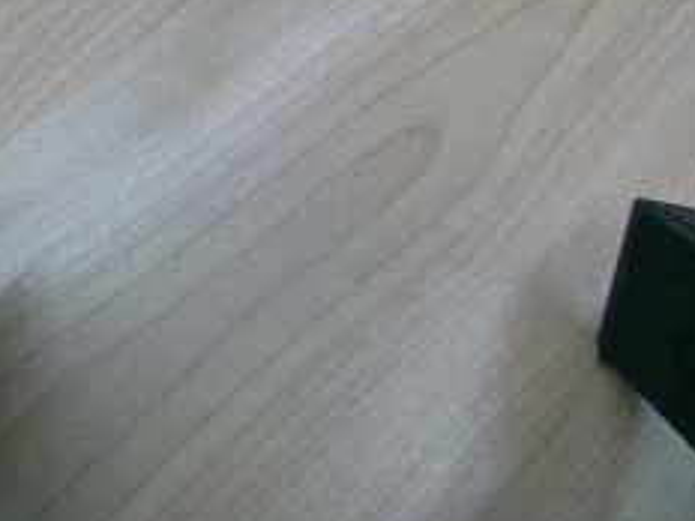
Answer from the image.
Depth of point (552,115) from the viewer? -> 116 mm
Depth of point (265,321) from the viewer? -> 95 mm
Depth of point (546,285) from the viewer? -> 105 mm
